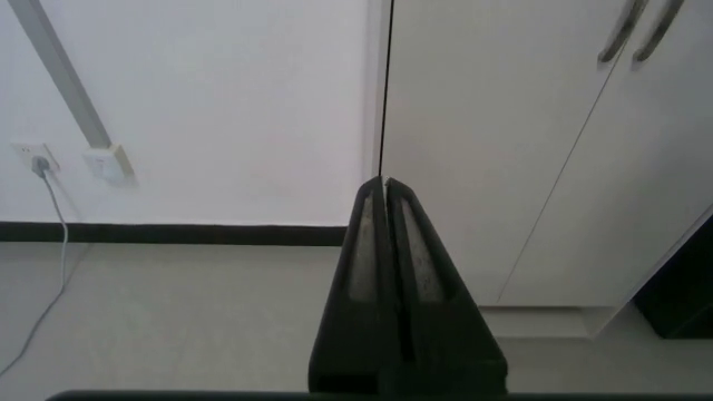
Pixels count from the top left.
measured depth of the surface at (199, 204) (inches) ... 34.7
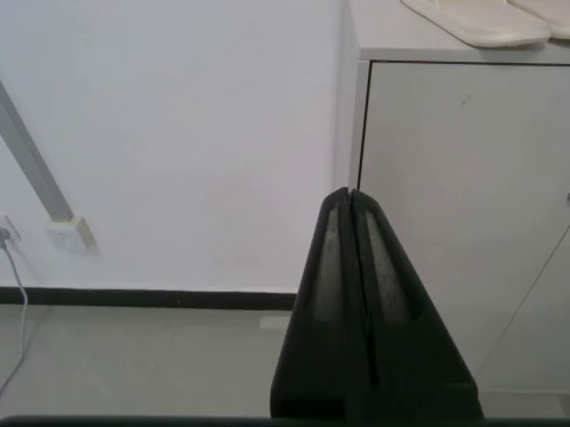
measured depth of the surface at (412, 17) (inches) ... 14.1
